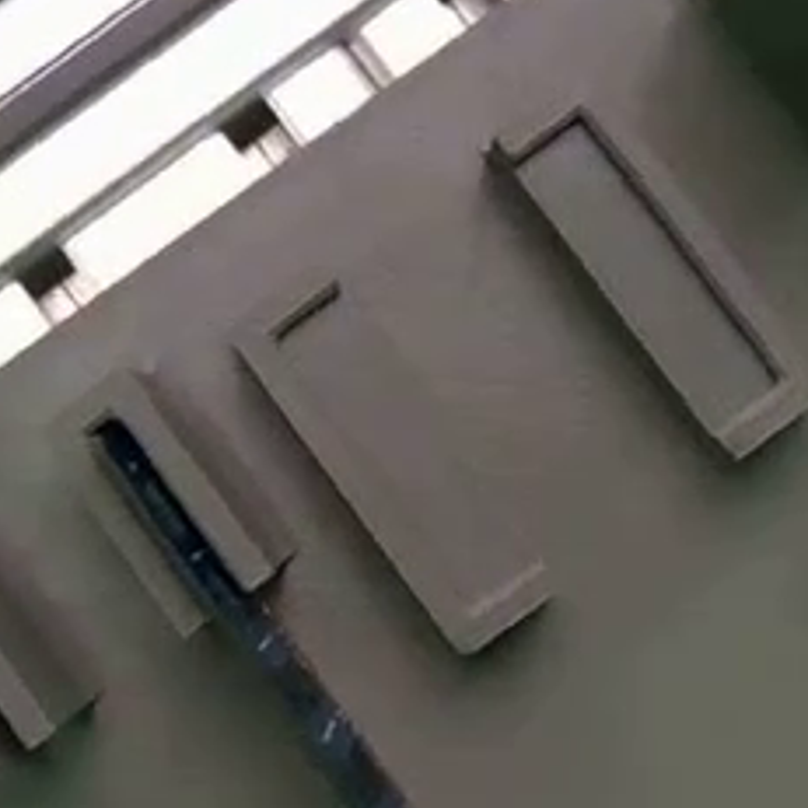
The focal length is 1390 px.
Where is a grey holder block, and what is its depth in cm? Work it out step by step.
Position in the image: (641, 243)
Opposite edges: (550, 125), (783, 427)
Size in pixels = sqrt((783 - 550)^2 + (427 - 125)^2) = 381 px
Real size ≈ 5.4 cm
Distance = focal length * real size / size in pixels = 1390 * 5.4 / 381 = 19.7 cm
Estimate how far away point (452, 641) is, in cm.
19.4
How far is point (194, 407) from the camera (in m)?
0.207
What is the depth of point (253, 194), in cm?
20.9
